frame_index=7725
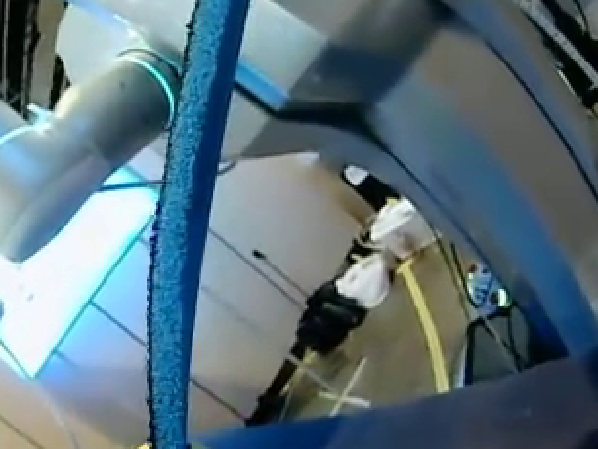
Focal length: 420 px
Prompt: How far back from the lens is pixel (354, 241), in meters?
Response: 2.99 m

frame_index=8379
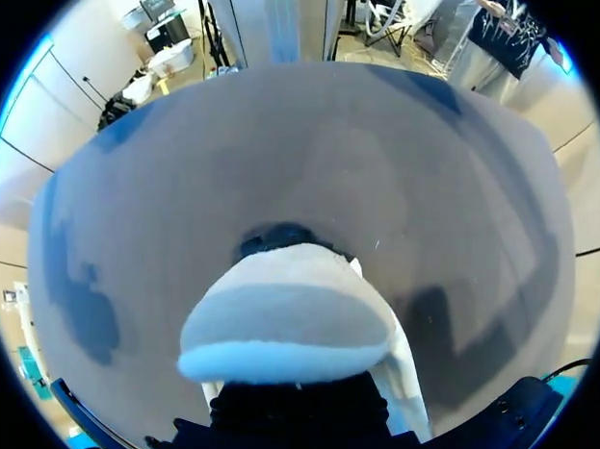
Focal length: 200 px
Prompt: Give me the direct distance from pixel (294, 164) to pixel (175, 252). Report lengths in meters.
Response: 0.12 m

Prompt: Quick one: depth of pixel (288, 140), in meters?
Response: 0.17 m

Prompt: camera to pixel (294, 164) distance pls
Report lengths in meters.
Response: 0.16 m

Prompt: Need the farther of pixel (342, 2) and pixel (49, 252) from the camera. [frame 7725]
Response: Pixel (49, 252)

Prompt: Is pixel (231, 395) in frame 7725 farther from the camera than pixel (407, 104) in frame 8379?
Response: Yes

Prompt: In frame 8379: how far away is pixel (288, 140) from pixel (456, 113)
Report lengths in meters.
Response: 0.23 m

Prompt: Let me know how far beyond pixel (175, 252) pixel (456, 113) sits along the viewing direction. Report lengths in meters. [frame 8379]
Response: 0.03 m

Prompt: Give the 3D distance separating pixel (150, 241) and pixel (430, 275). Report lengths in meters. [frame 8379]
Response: 0.25 m

